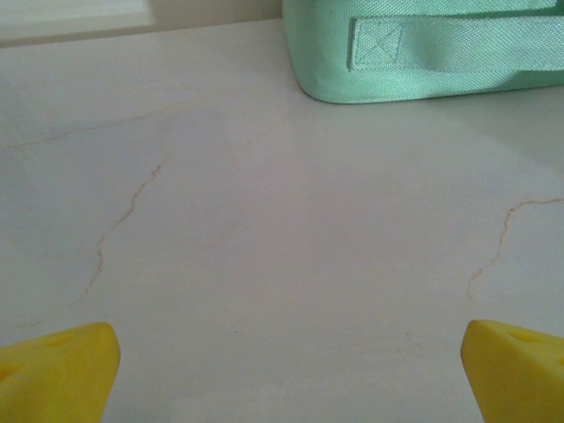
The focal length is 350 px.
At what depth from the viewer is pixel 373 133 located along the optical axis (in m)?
0.237

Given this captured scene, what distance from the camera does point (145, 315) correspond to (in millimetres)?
160

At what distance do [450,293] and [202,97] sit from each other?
230 millimetres

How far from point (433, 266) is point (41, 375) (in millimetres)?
156

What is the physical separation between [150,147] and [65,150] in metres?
0.064

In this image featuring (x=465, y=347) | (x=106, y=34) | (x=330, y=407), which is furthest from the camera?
(x=106, y=34)

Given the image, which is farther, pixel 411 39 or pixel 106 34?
pixel 106 34

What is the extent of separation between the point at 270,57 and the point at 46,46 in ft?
0.839

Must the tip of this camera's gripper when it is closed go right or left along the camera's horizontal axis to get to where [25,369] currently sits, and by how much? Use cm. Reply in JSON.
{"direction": "left", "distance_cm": 5.2}

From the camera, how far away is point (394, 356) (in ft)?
0.463

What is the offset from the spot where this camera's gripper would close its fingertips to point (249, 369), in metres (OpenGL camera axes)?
(-0.015, -0.030, -0.048)

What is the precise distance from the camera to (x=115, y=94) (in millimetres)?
296

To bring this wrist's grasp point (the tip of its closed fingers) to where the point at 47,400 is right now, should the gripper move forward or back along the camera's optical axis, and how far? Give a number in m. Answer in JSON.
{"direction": "back", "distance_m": 0.025}

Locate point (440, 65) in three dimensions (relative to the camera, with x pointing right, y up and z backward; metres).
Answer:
(0.106, 0.098, -0.231)

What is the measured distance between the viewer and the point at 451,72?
236 mm

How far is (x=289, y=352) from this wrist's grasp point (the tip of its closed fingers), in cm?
5.7

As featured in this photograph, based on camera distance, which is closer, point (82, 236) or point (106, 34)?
point (82, 236)

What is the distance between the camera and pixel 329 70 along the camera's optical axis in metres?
0.241

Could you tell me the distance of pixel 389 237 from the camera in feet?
0.589

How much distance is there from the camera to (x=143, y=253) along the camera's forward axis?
0.603 ft

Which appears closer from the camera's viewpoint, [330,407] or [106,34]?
[330,407]

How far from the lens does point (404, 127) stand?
0.784ft

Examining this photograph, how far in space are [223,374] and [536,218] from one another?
0.175 meters

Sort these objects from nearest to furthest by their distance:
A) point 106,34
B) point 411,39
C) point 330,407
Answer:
point 330,407
point 411,39
point 106,34

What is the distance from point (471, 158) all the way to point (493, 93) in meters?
0.080

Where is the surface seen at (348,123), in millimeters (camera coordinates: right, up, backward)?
(47, 62, -245)

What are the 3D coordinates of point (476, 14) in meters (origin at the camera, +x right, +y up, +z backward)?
(0.119, 0.120, -0.210)
